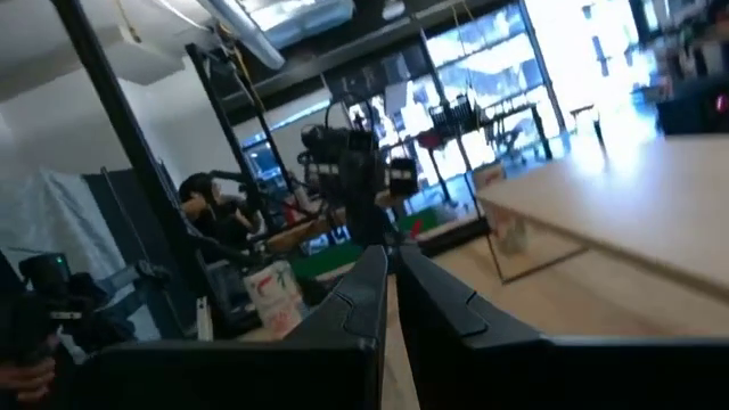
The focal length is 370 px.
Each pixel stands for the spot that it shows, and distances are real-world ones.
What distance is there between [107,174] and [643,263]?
3.753m

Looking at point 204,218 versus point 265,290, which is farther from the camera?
point 204,218

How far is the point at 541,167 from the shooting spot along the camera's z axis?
0.500 metres

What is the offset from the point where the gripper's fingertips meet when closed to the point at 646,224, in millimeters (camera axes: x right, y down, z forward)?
(184, -4, 143)

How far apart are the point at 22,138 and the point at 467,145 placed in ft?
13.487

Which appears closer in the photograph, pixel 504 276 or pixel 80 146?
pixel 504 276

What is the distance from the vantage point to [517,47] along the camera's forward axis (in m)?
4.027

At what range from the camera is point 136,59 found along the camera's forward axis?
3.295 meters

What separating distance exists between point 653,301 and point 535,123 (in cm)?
416.8

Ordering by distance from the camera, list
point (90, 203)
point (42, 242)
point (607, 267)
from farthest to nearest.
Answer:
point (90, 203) > point (42, 242) > point (607, 267)

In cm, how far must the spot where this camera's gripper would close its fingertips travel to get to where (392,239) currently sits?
67.3

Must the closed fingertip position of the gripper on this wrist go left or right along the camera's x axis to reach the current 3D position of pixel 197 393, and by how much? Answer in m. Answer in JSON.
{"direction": "left", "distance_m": 0.026}

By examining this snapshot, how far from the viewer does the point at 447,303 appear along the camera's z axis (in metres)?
0.070

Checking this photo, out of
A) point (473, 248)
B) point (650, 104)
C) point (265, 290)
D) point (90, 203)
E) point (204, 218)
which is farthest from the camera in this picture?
point (650, 104)

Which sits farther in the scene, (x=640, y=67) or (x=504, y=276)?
(x=640, y=67)

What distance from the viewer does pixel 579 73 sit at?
3917 millimetres

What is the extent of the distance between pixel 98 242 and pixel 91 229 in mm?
108

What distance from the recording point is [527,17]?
3924mm

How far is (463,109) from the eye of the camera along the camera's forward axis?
414.0 centimetres

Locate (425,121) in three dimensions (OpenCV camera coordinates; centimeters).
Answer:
(70.7, -92.8, 417.3)

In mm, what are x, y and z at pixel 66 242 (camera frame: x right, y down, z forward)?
(-2071, 267, 2574)

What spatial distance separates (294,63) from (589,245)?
4.289 m

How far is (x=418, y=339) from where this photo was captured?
0.081 metres

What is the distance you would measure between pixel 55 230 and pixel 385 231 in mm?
2793

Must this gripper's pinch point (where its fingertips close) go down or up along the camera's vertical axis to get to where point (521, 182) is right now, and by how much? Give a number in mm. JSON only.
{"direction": "up", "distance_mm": 46}

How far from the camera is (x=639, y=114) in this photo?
336.0 cm

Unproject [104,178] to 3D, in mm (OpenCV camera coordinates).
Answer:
(-2191, -218, 3125)
